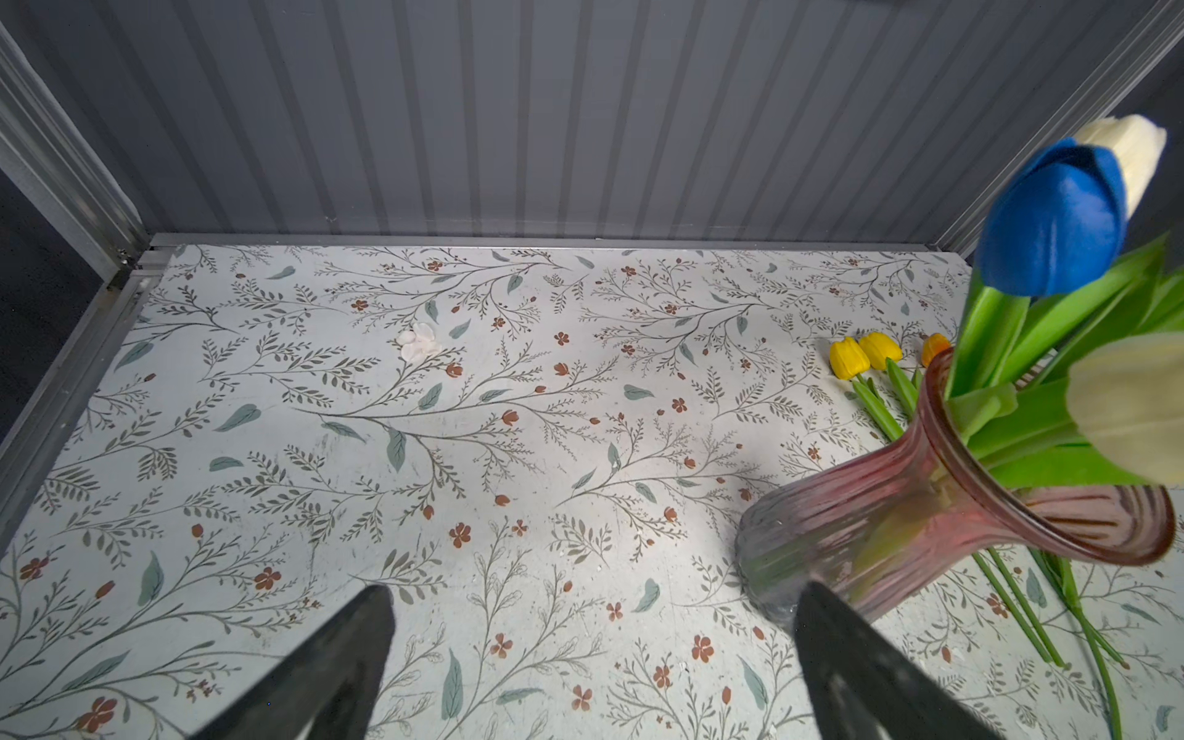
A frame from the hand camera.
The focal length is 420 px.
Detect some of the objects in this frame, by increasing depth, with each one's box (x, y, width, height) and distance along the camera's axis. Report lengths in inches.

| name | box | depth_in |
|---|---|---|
| blue tulip | [976, 138, 152, 159] | 4.9 |
| pink glass vase | [736, 350, 439, 278] | 8.9 |
| white flower | [396, 323, 47, 41] | 16.5 |
| yellow tulip | [829, 337, 41, 43] | 18.3 |
| yellow tulip | [859, 332, 44, 39] | 19.3 |

